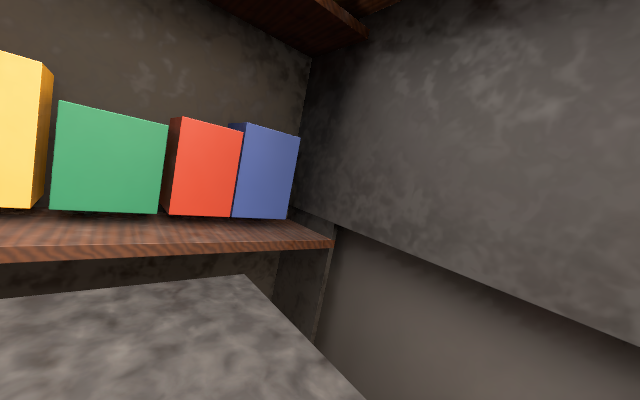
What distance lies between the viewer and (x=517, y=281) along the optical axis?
0.471 metres

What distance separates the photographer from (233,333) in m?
0.410

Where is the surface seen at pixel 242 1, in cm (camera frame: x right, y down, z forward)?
(-21.4, -54.9, 73.0)

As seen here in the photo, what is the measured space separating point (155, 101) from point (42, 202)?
1.191ft

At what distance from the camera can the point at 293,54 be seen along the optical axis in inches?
37.76

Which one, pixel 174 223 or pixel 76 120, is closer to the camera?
pixel 76 120

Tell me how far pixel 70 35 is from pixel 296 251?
2.811ft

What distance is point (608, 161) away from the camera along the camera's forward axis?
1.309 ft

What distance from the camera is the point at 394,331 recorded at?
0.759 metres

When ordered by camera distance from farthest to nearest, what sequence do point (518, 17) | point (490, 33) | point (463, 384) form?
point (463, 384)
point (490, 33)
point (518, 17)

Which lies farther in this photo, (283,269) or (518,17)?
(283,269)

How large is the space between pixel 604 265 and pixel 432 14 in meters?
0.620

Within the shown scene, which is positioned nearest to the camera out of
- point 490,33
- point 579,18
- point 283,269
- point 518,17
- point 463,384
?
point 579,18

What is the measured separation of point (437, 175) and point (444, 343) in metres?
0.415

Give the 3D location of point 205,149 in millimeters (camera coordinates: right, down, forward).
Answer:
(-302, -133, 698)

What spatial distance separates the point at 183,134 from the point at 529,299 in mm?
804

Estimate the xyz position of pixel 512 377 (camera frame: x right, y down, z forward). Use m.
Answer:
(0.397, 0.366, 0.545)

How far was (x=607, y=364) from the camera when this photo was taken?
0.449m

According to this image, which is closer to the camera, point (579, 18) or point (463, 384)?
point (579, 18)

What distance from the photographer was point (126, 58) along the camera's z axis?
0.676m

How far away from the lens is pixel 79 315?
384mm

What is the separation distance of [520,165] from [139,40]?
0.927 meters

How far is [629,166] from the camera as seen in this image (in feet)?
1.256
